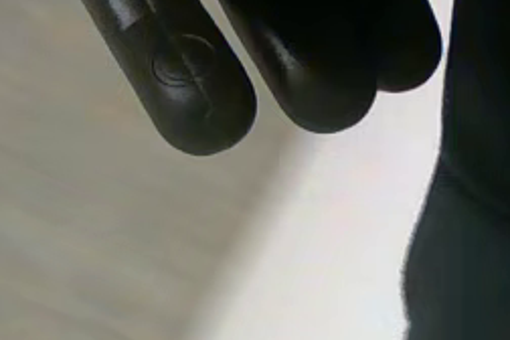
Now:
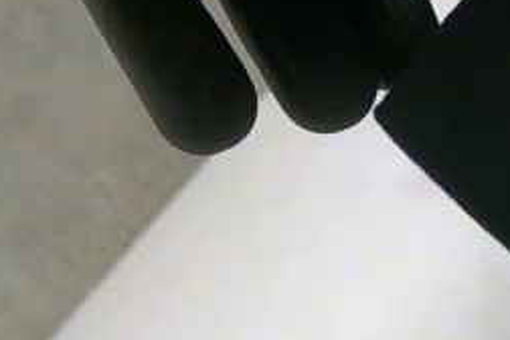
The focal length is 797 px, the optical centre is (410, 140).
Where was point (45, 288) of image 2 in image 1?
[177, 278]
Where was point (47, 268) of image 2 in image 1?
[173, 254]
